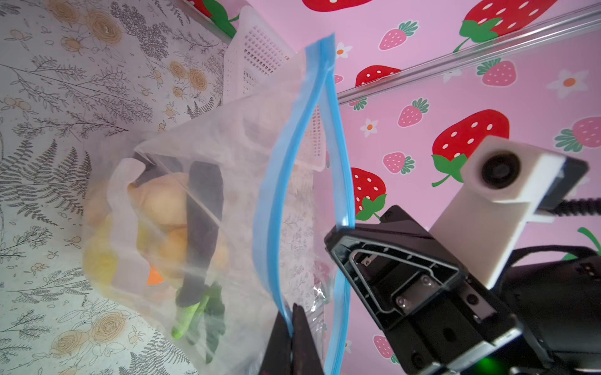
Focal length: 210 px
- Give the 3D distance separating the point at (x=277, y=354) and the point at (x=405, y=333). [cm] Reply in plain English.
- They're about 11.4 centimetres apart.
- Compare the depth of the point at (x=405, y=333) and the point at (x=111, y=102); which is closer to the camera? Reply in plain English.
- The point at (x=405, y=333) is closest.
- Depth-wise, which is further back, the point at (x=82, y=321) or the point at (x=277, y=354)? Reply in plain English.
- I think the point at (x=82, y=321).
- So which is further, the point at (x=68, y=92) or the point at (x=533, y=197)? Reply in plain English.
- It would be the point at (x=68, y=92).
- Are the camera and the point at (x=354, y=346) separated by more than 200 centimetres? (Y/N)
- N
